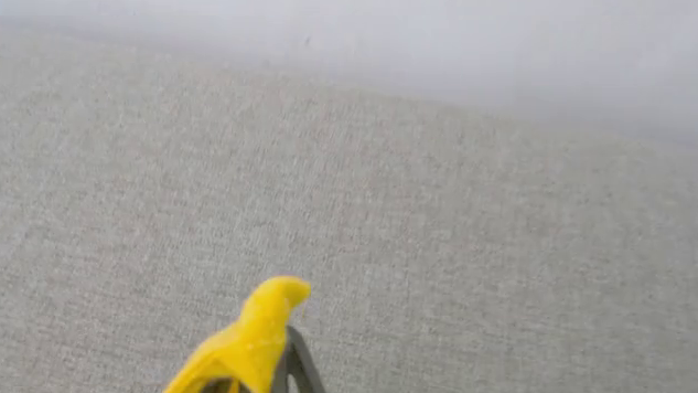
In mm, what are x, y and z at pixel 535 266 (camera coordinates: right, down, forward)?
(70, 28, 221)

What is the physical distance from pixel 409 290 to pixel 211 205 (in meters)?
0.085

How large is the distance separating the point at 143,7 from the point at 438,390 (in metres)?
0.319

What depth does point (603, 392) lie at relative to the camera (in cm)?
19.3

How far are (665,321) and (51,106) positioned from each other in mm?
271

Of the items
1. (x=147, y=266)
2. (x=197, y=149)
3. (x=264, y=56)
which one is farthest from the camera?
(x=264, y=56)

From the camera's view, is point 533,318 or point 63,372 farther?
point 533,318

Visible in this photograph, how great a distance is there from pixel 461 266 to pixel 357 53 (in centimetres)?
20.2

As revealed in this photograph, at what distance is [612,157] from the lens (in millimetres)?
270

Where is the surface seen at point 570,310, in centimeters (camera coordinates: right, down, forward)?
(8.0, 4.3, 21.1)

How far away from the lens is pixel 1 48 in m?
0.266

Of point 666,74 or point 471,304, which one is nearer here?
point 471,304

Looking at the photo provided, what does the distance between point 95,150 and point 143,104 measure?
0.116 ft

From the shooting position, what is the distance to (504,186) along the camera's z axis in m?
0.247

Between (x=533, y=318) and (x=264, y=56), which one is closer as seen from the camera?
(x=533, y=318)

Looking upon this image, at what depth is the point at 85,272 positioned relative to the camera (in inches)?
7.46

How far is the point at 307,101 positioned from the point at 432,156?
0.211 ft

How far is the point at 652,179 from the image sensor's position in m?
0.264

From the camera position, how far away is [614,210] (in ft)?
0.811

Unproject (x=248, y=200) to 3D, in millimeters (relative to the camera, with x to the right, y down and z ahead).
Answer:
(-41, 2, 221)

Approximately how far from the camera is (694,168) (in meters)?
0.273

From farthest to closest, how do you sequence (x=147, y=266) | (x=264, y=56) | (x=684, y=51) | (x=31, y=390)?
(x=264, y=56)
(x=684, y=51)
(x=147, y=266)
(x=31, y=390)

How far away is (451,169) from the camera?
24.9 centimetres
